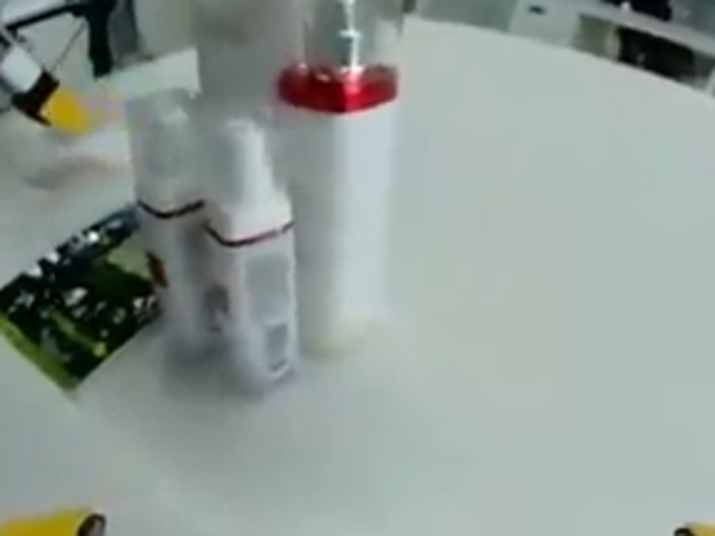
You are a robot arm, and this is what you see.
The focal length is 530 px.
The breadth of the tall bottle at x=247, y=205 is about 3.1 cm.
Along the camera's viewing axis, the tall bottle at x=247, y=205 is 17.2 cm out.
